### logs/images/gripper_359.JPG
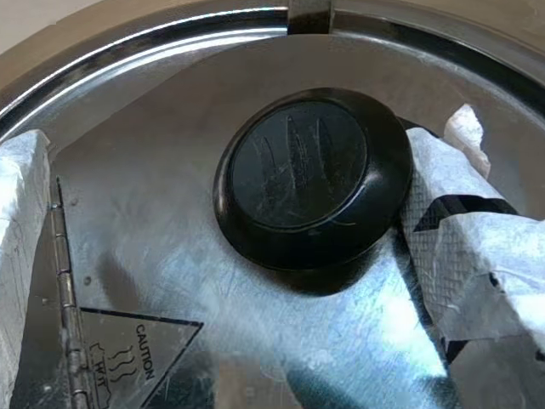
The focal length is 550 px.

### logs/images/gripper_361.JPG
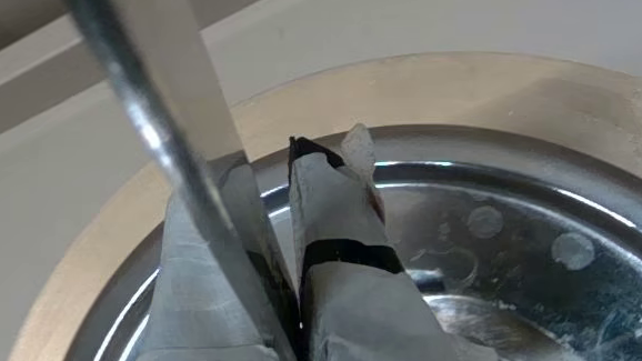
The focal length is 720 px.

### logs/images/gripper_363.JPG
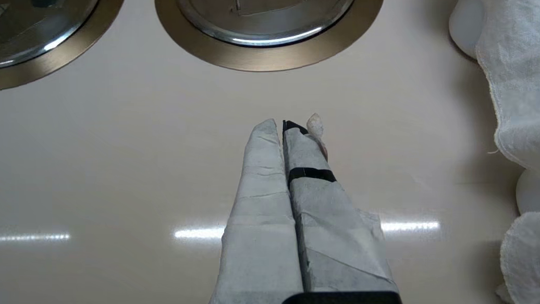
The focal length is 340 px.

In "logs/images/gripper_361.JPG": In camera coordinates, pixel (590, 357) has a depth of 9 in.
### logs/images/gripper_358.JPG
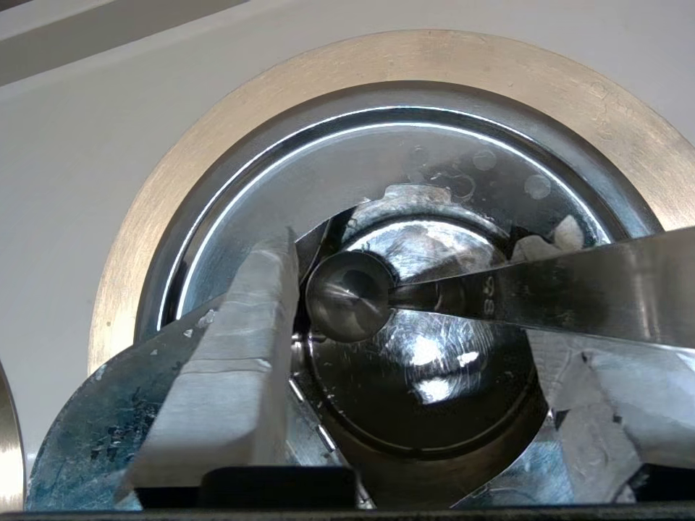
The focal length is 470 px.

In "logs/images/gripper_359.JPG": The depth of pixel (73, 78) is 8 in.
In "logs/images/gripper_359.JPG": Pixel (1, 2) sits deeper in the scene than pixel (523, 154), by 3 in.
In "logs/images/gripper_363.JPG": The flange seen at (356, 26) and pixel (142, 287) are 14 in apart.
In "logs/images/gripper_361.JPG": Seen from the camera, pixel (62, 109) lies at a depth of 12 in.
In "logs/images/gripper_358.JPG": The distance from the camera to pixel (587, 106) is 8 in.
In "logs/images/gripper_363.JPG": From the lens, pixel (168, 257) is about 12 in away.
